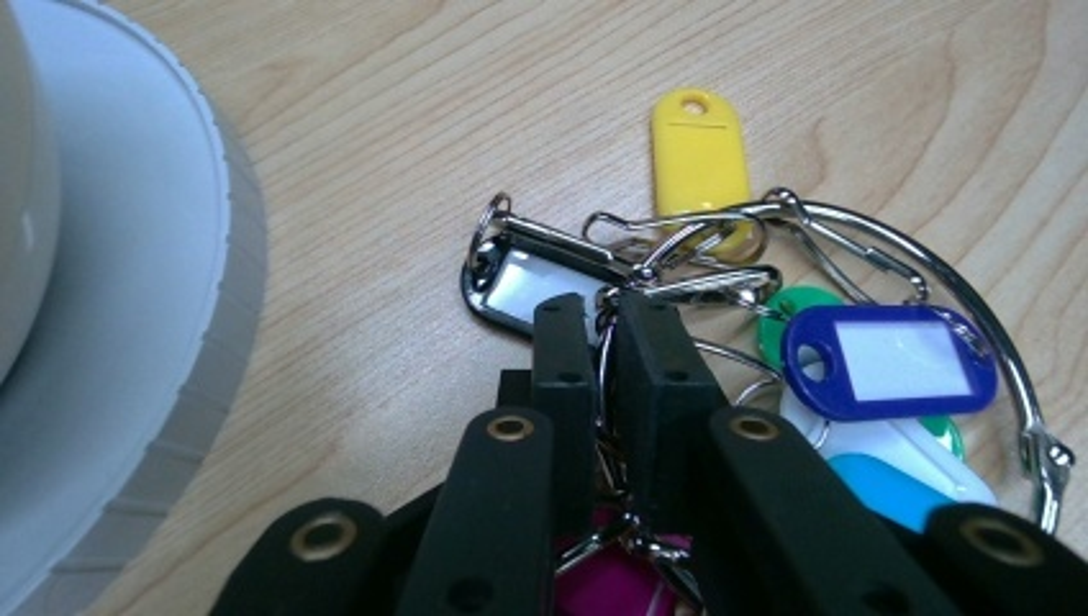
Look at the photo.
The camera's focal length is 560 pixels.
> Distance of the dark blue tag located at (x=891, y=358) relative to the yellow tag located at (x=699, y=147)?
0.062 m
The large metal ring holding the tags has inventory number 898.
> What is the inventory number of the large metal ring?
898
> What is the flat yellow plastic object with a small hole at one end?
A key tag
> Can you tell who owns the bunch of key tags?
No, I can't tell who owns them from the photo.
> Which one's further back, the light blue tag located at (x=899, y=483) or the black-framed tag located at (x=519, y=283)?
The black-framed tag
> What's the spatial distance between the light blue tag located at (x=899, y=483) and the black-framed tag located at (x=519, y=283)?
0.075 m
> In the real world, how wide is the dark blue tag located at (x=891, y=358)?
0.021 m
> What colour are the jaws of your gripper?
Black
